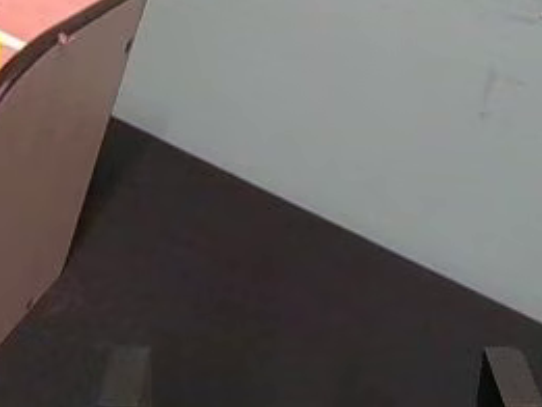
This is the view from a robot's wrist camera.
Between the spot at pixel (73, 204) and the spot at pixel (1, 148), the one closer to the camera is the spot at pixel (1, 148).
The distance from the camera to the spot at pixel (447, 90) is seventeen inches.
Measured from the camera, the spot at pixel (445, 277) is eighteen inches away.
